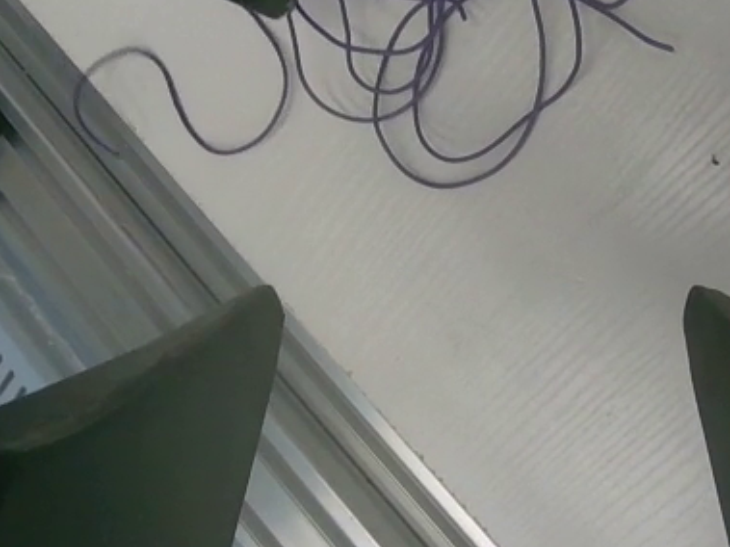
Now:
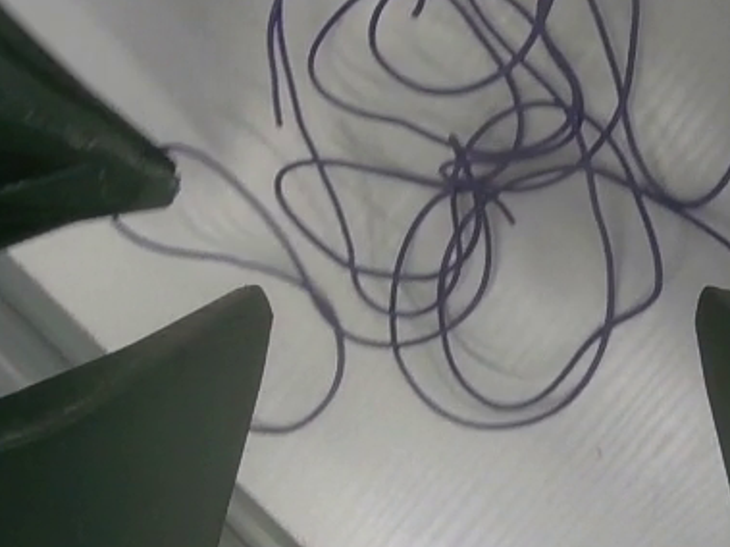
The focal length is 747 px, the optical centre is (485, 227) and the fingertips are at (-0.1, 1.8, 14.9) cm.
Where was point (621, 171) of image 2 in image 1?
out of view
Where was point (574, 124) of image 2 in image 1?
out of view
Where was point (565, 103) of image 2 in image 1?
out of view
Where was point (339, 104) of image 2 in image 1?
out of view
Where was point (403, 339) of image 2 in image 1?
[382, 114]
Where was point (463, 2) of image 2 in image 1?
out of view
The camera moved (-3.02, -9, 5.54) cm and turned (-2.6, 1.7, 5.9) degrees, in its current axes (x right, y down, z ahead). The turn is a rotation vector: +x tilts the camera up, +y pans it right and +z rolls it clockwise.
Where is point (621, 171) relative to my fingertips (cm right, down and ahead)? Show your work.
Match in image 1: out of view, so can't triangulate
Depth ≈ 21.3 cm
Right of the camera = (x − centre x) × depth / focal length = (621 − 485) × 21.3 / 747 = 3.9 cm
Down from the camera = (y − centre y) × depth / focal length = (171 − 227) × 21.3 / 747 = -1.6 cm
Offset = (right, down, depth) − fingertips = (3.9, -1.6, 21.3) − (-0.1, 1.8, 14.9) = (4.0, -3.4, 6.4) cm
If I closed now, would that point be between the fingertips? no
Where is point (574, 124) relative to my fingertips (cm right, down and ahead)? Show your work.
Match in image 1: out of view, so can't triangulate
Depth ≈ 21.5 cm
Right of the camera = (x − centre x) × depth / focal length = (574 − 485) × 21.5 / 747 = 2.6 cm
Down from the camera = (y − centre y) × depth / focal length = (124 − 227) × 21.5 / 747 = -3.0 cm
Offset = (right, down, depth) − fingertips = (2.6, -3.0, 21.5) − (-0.1, 1.8, 14.9) = (2.7, -4.8, 6.6) cm
If I closed now, would that point be between the fingertips? no
